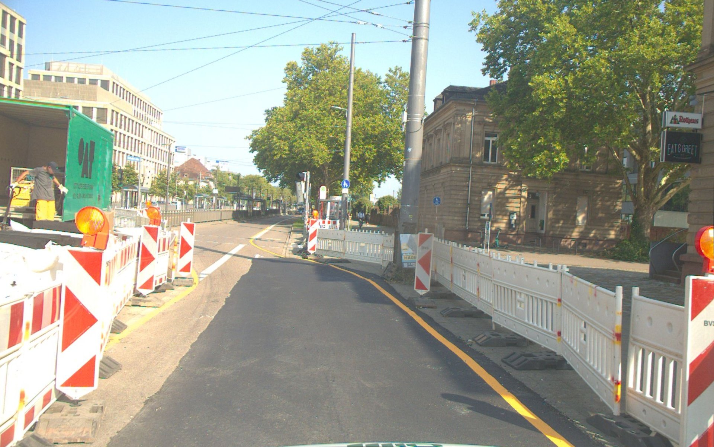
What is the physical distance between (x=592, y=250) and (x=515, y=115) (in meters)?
9.91

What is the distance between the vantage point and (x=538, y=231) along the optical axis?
45239 mm

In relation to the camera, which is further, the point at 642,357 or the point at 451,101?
the point at 451,101

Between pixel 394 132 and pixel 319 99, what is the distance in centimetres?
805

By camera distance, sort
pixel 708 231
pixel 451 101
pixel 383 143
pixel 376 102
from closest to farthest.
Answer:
pixel 708 231 → pixel 451 101 → pixel 376 102 → pixel 383 143

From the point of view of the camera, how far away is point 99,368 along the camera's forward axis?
4.66 m

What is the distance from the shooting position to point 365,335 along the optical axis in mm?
7678

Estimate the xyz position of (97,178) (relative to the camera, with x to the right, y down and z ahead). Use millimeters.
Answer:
(-7643, -1135, 17311)

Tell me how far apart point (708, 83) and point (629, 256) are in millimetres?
21636

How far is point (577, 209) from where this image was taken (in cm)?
4475

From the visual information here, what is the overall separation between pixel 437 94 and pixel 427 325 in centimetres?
4599

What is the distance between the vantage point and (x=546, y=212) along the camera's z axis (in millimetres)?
44294

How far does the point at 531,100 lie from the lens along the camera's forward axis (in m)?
37.8

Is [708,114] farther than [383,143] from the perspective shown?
No

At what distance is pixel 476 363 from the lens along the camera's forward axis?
6450 mm

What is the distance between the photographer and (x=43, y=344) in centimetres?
458

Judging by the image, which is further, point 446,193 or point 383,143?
point 383,143

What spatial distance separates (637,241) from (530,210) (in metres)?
9.17

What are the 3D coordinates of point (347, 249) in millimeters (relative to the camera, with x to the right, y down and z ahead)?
(-507, 959, 20295)

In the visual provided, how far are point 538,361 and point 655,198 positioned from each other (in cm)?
3704

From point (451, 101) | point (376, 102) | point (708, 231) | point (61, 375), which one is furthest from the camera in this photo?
point (376, 102)

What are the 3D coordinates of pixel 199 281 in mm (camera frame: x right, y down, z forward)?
(-3591, 1292, 13199)

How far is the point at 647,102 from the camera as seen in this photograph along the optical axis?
38586 mm
